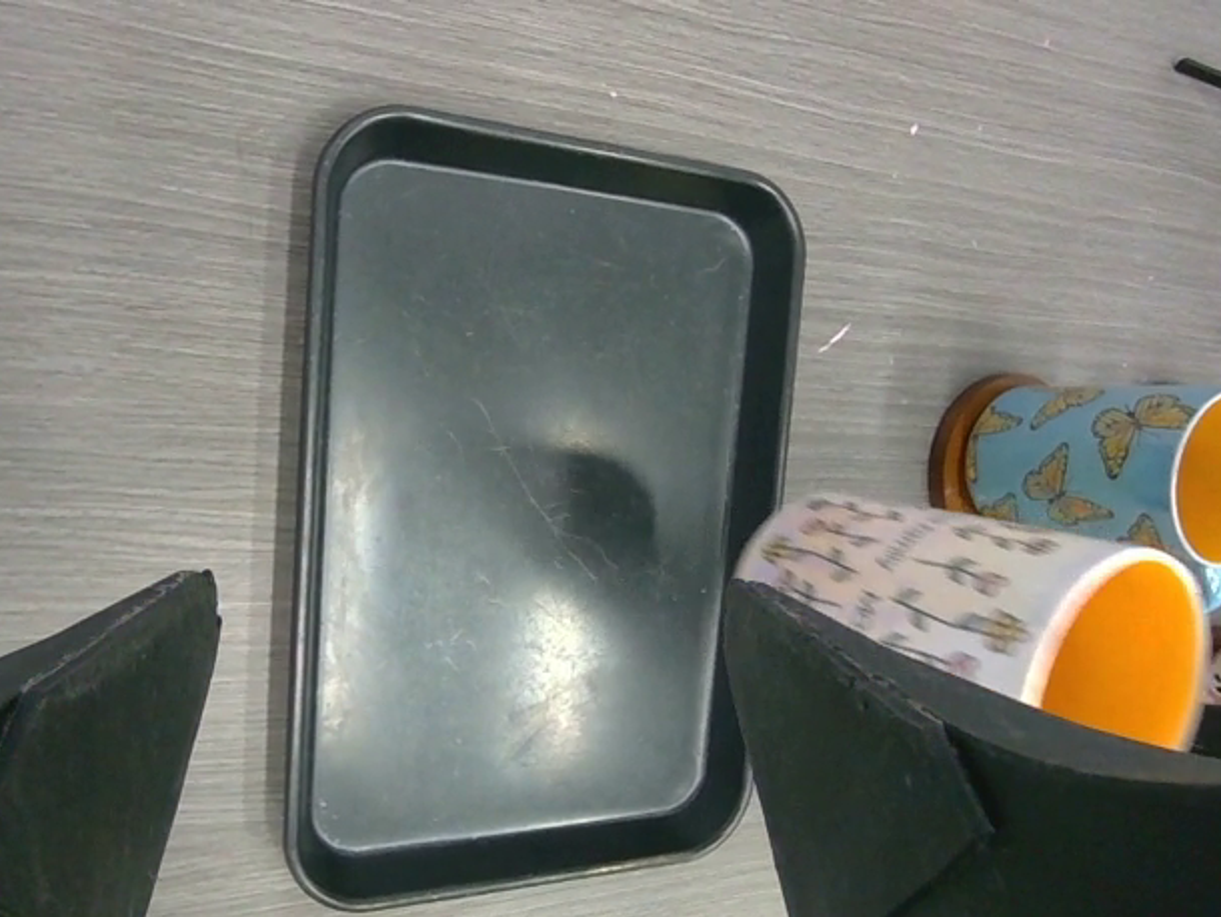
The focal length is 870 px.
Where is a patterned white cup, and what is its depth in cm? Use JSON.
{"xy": [1057, 615], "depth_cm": 22.5}
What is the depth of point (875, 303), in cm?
47.3
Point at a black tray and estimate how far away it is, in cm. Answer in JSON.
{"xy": [555, 279], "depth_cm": 40.4}
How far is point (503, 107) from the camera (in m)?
0.387
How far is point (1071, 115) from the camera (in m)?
0.509
